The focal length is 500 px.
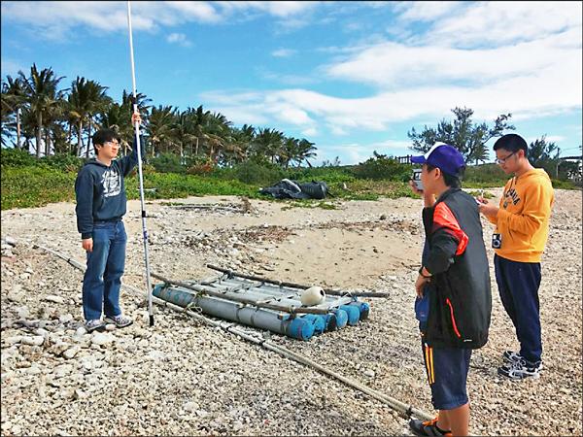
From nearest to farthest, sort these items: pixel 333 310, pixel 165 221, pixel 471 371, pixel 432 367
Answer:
pixel 432 367, pixel 471 371, pixel 333 310, pixel 165 221

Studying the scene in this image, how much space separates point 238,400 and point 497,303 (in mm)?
4113

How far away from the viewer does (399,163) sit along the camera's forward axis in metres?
27.5

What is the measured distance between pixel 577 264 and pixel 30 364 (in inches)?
351

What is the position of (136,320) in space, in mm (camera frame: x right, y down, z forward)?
(-1477, 977, 4723)

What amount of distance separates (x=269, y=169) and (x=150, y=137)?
15859mm

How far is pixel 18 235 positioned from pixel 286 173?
74.0ft

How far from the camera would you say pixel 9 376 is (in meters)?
3.26

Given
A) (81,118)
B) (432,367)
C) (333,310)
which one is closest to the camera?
(432,367)

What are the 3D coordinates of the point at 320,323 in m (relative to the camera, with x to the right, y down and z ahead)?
(0.26, 0.97, 4.57)

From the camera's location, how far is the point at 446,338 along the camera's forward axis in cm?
242

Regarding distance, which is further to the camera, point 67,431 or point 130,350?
point 130,350

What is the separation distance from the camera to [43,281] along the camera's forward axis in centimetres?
539

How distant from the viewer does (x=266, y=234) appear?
378 inches

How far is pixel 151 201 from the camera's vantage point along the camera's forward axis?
14.5 metres

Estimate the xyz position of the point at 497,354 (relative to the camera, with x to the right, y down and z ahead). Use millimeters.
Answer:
(1825, 1206, 4379)

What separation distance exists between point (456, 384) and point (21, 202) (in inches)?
279

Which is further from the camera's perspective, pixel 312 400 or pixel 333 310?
pixel 333 310

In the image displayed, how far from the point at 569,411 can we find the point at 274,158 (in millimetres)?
50310

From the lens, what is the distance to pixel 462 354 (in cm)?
249

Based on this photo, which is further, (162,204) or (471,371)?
(162,204)

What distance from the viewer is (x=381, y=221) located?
12.5 meters

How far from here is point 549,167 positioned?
106 ft
